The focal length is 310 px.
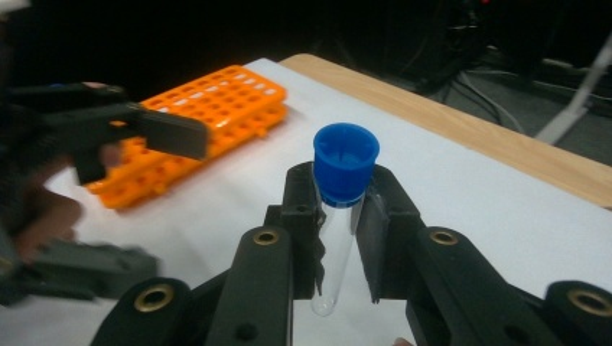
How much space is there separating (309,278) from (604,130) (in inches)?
69.63

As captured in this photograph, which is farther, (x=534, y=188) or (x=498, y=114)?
(x=498, y=114)

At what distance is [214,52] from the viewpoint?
3.686ft

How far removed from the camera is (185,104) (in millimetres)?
388

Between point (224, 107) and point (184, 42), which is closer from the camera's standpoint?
point (224, 107)

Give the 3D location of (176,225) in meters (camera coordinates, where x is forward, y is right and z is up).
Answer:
(0.309, -0.127, -0.053)

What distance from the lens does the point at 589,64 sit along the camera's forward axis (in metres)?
1.588

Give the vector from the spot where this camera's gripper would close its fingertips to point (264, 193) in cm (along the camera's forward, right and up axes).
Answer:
(22.0, -5.2, -1.6)

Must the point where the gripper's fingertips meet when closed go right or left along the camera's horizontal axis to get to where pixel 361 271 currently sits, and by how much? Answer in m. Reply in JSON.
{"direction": "right", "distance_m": 0.038}

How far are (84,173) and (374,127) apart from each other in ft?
1.041

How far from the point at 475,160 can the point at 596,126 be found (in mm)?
1464

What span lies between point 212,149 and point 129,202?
104 mm

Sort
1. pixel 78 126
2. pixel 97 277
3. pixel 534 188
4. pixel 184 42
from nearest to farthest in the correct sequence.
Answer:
pixel 97 277 < pixel 78 126 < pixel 534 188 < pixel 184 42

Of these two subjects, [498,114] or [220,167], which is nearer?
[220,167]

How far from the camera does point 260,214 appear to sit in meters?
0.312

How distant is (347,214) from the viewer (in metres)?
0.086

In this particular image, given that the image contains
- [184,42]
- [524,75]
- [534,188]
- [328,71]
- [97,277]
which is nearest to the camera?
[97,277]

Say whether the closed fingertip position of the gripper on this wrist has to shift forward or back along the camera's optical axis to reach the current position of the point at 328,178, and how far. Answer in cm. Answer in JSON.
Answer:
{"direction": "back", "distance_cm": 3.4}

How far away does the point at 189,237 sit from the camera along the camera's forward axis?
29.7 cm

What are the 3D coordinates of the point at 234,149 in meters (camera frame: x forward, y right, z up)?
(0.392, -0.088, 0.029)

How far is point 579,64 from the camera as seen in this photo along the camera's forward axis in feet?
5.268

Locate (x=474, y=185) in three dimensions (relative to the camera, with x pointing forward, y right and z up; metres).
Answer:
(0.319, 0.172, -0.013)

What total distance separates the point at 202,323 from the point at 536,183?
356 millimetres

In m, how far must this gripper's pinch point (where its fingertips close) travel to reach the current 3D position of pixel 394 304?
0.167

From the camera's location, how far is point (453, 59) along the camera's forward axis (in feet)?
5.402

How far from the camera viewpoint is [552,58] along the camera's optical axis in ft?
5.602

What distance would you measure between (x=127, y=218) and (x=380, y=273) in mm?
312
